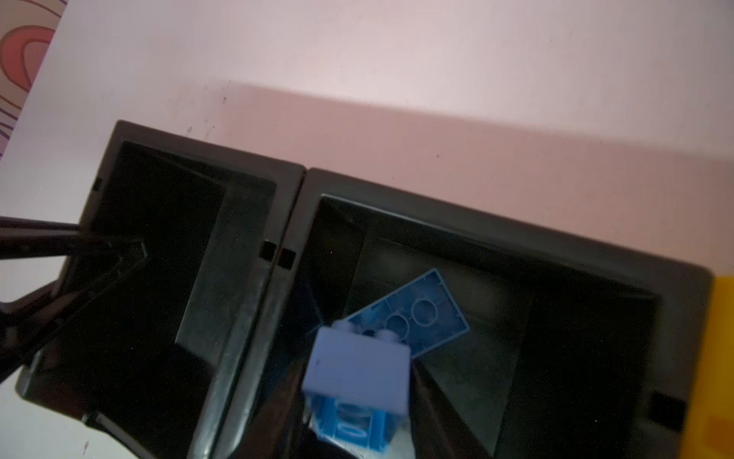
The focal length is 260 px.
Find the gripper displacement, left-right and up-down in the camera view, that aligns it with the small blue brick.
Answer: 0.1 inches right, then 0.6 inches up
Work out how far the small blue brick is from the camera's viewpoint.
[A] 1.5 inches
[B] 3.1 inches
[C] 1.0 inches
[D] 2.2 inches
Answer: [B]
